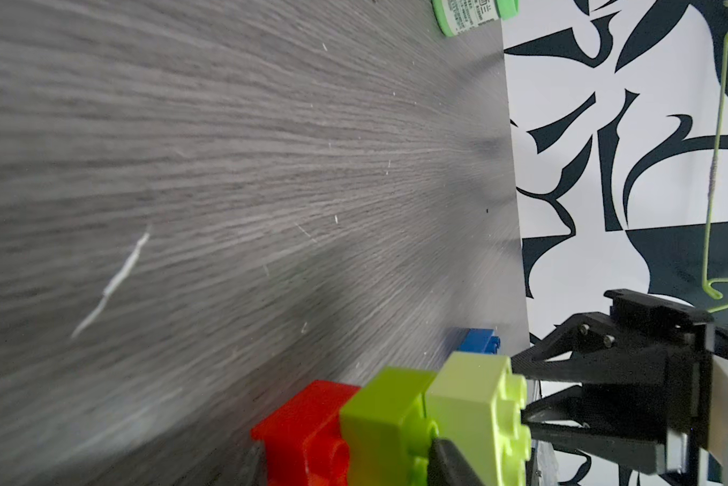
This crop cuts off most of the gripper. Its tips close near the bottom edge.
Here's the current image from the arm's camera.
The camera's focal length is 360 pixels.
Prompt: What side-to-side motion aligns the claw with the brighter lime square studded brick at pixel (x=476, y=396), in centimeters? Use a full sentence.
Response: To line the gripper up with the brighter lime square studded brick at pixel (x=476, y=396), it needs to move 3.6 centimeters to the right.

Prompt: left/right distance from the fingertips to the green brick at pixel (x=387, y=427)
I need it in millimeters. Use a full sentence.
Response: To line the gripper up with the green brick at pixel (x=387, y=427), it needs to move 13 millimeters to the right.

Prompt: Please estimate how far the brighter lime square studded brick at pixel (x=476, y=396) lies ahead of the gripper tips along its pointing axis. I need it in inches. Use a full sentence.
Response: Along the gripper's pointing direction, the brighter lime square studded brick at pixel (x=476, y=396) lies ahead of the fingertips by 0.2 inches.

